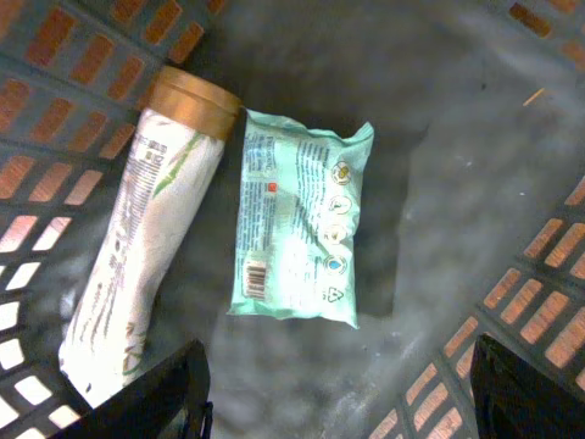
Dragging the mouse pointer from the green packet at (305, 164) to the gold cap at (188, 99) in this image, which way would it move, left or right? Left.
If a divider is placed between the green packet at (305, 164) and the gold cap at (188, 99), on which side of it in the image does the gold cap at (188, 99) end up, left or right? Left.
